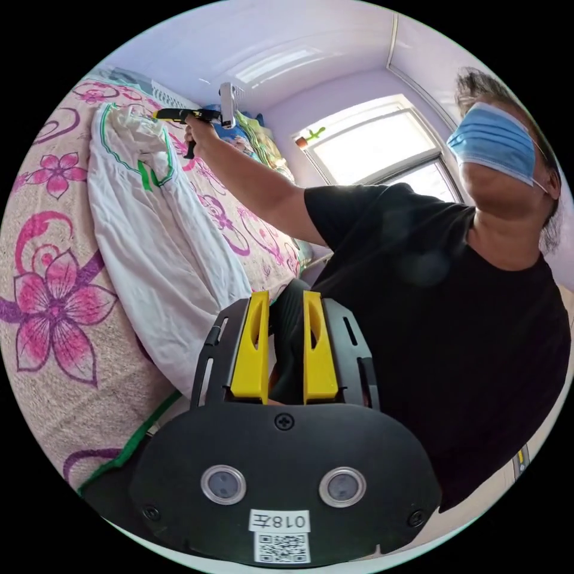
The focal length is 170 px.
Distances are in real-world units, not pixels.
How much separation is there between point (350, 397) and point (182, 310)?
231 mm

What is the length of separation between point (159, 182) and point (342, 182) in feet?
5.552

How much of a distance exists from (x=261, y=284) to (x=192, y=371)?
13.84 inches

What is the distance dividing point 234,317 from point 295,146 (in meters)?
1.951

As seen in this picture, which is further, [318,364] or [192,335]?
[192,335]

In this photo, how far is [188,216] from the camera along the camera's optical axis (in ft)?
1.000

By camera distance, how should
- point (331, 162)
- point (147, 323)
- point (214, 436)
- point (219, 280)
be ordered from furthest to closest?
point (331, 162), point (219, 280), point (147, 323), point (214, 436)

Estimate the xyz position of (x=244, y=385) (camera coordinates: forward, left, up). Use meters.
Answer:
(0.063, 0.019, -0.039)

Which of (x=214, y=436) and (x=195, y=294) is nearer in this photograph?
(x=214, y=436)

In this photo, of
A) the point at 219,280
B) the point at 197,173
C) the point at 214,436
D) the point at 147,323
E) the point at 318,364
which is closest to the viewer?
the point at 214,436

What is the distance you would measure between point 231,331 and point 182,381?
165mm

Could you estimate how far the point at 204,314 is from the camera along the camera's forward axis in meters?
0.245

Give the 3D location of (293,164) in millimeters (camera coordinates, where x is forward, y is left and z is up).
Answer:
(1397, -35, 1277)

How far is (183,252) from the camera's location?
260 millimetres

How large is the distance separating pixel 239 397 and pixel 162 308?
0.188 metres

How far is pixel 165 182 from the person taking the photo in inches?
10.07

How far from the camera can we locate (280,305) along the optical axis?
0.639m

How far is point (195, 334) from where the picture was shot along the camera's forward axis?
8.57 inches

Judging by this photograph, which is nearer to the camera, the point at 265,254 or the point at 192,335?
the point at 192,335

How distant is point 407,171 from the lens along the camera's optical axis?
48.22 inches

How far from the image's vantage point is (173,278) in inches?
8.38

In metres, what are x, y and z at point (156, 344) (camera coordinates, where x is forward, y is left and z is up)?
(0.155, 0.157, -0.061)

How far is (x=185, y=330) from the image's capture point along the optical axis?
0.204m
